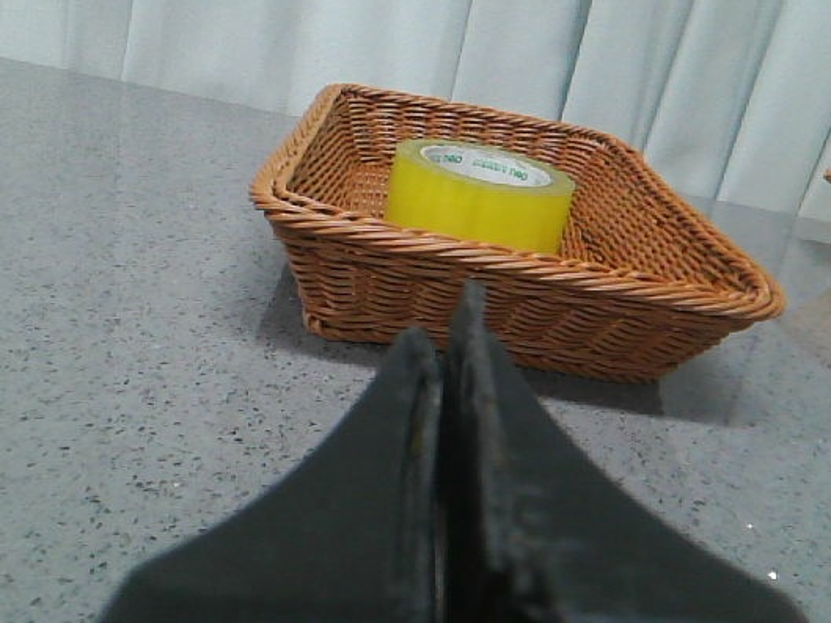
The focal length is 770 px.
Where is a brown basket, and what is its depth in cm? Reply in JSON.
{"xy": [646, 284], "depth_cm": 31.9}
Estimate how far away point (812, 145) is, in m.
0.82
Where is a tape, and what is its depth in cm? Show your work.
Location: (475, 192)
Endpoints: (392, 174), (567, 211)
Apparent size = √((567 - 392)² + (211 - 174)²) = 179 px
Actual size ≈ 10.4 cm
Distance from the camera = focal length × actual size / apparent size = 770 × 10.4 / 179 = 44.7 cm
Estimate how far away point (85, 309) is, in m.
0.34
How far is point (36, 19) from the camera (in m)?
0.73
